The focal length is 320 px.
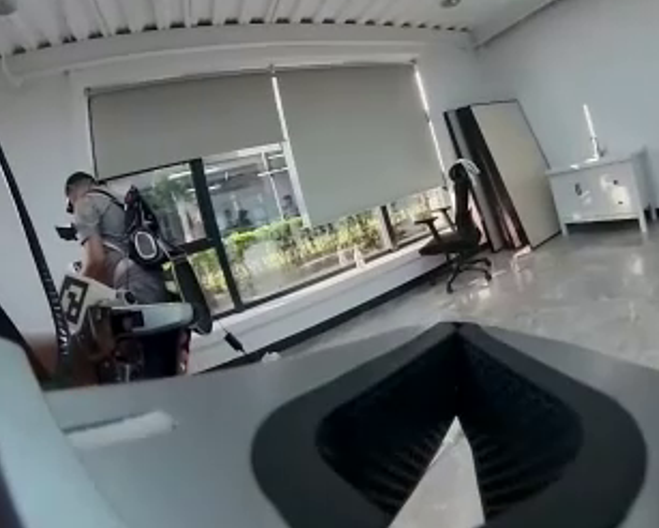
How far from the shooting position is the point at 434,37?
10.824 ft

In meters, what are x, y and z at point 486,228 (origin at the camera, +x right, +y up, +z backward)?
(1.838, 0.361, -3.605)

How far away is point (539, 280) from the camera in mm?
2428

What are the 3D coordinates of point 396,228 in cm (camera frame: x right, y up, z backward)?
(74.8, 39.4, -376.7)

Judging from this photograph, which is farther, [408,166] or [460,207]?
[408,166]

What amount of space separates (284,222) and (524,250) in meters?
2.626

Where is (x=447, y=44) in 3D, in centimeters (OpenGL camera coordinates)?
(137.1, 285.1, -340.0)

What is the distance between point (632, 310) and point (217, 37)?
3982mm

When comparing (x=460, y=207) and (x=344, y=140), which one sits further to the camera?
(x=344, y=140)

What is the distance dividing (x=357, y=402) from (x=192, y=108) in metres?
3.545

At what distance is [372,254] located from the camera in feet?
12.171

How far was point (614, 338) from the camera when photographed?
134.8 cm

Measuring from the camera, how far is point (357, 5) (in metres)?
2.633

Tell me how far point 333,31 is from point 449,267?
287.1cm

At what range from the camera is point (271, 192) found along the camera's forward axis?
338.6 centimetres

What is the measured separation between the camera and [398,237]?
3771 millimetres

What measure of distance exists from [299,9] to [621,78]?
345.4cm

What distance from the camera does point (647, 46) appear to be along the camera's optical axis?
1576mm

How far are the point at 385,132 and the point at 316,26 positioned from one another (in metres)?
1.397

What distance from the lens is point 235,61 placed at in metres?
2.936
